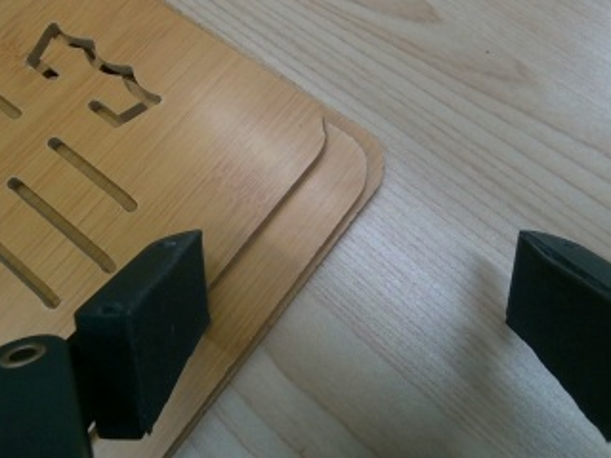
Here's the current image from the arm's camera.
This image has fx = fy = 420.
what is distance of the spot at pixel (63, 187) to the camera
0.117 meters.
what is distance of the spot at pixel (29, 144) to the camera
0.123 meters.
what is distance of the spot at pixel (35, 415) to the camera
0.049 meters.
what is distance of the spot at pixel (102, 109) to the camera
0.124 meters.
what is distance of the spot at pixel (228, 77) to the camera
0.124 meters.
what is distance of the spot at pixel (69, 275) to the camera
0.110 meters.
